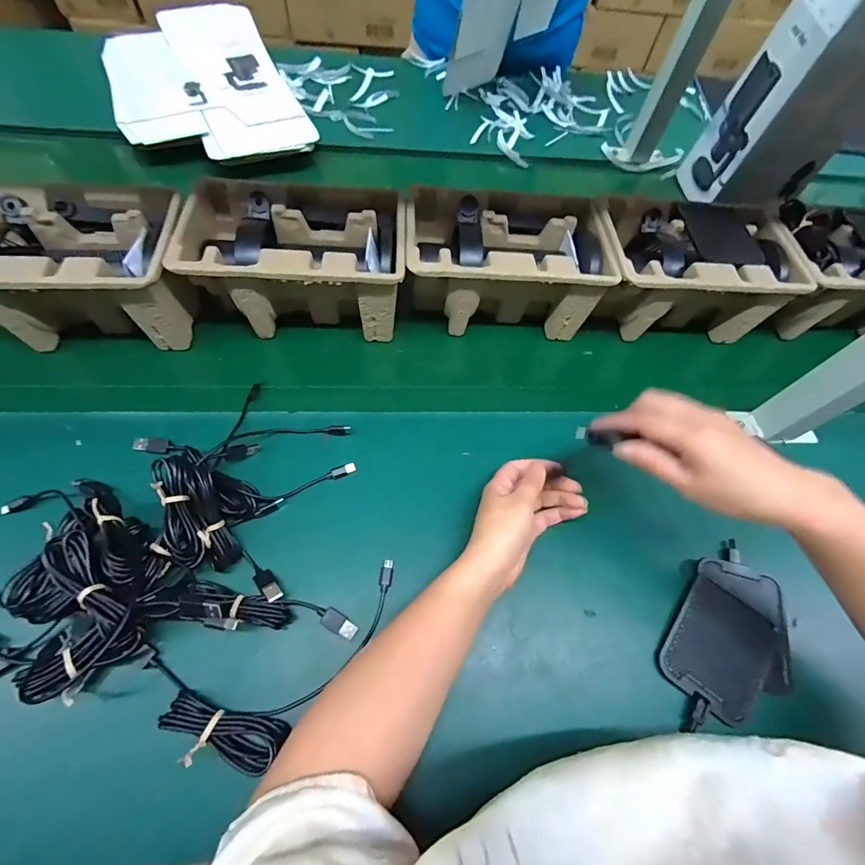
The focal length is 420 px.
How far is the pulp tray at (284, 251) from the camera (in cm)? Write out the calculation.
Edge pixels: (164, 254), (404, 271)
Actual size ≈ 26.9 cm
Apparent size = √((404 − 164)² + (271 − 254)²) = 241 px
Depth = focal length × actual size ÷ apparent size = 420 × 26.9 ÷ 241 = 46.9 cm
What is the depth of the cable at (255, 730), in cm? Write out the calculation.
Edge pixels: (146, 667), (394, 565)
Actual size ≈ 20.6 cm
Apparent size = √((394 − 146)² + (667 − 565)²) = 268 px
Depth = focal length × actual size ÷ apparent size = 420 × 20.6 ÷ 268 = 32.3 cm
